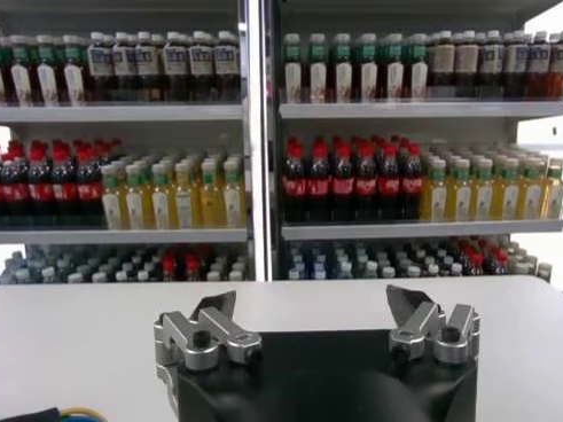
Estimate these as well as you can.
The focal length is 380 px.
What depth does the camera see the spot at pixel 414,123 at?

140.2 cm

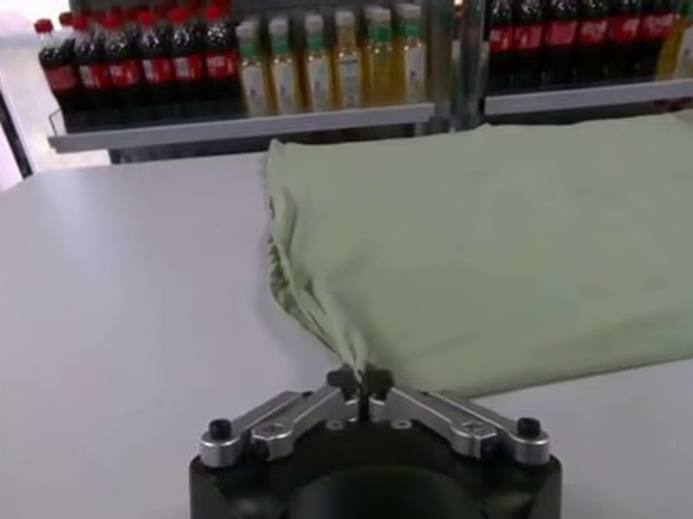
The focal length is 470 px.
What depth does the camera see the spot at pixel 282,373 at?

24.8 cm

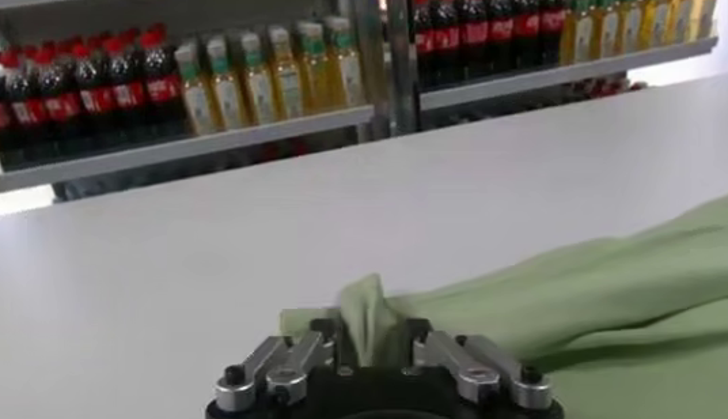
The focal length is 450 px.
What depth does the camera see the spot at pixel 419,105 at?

101.5 cm

